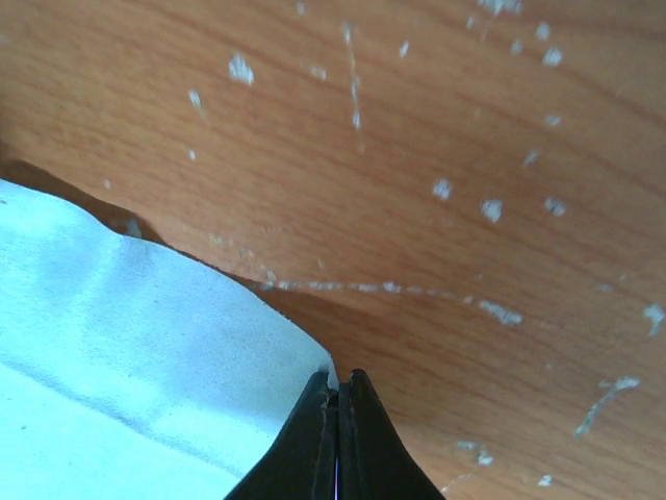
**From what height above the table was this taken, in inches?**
It's 4in up.

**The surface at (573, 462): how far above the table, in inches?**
Its height is 0in.

